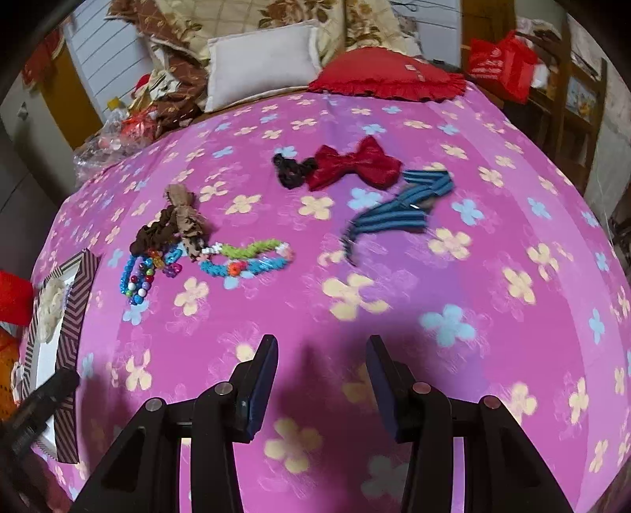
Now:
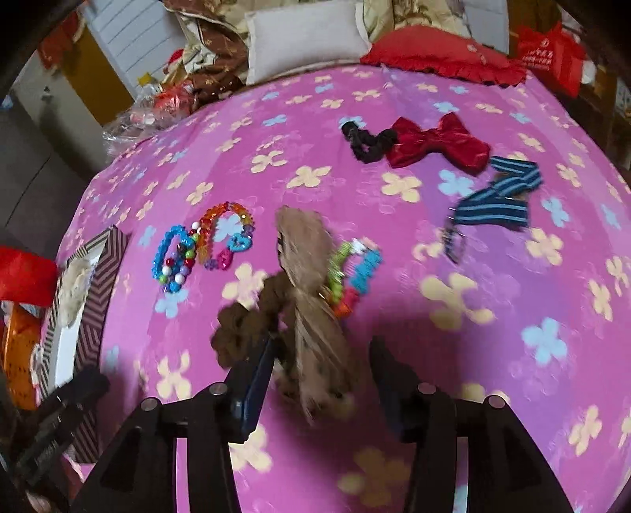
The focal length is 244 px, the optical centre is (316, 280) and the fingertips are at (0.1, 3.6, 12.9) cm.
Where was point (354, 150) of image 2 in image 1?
[280, 179]
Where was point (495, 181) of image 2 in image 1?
[401, 193]
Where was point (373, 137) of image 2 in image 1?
[298, 165]
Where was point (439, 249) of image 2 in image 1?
[341, 256]
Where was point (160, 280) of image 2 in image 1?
[127, 294]
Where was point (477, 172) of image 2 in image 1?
[387, 186]
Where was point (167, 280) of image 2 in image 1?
[132, 294]
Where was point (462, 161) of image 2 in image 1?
[372, 179]
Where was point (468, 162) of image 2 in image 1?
[377, 179]
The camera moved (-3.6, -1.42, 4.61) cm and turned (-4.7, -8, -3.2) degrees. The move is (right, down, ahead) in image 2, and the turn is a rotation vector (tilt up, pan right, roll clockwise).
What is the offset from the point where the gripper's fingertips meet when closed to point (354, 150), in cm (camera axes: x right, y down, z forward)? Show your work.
Match in image 1: (280, 179)
Lens distortion: too large to triangulate
Depth ≈ 21.2 cm
Right of the camera ≈ 3.7 cm
Down from the camera ≈ -12.7 cm
From the fingertips = (right, down, depth) - fingertips = (3.7, -12.7, 21.2) - (0.1, 3.6, 12.9) = (3.6, -16.3, 8.3) cm
Is that point where the fingertips would close? no
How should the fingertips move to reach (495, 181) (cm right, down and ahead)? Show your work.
Match in image 1: (401, 193)
Lens distortion: too large to triangulate
Depth ≈ 15.7 cm
Right of the camera ≈ 15.6 cm
Down from the camera ≈ -8.6 cm
From the fingertips = (right, down, depth) - fingertips = (15.6, -8.6, 15.7) - (0.1, 3.6, 12.9) = (15.5, -12.2, 2.8) cm
Is that point where the fingertips would close? no
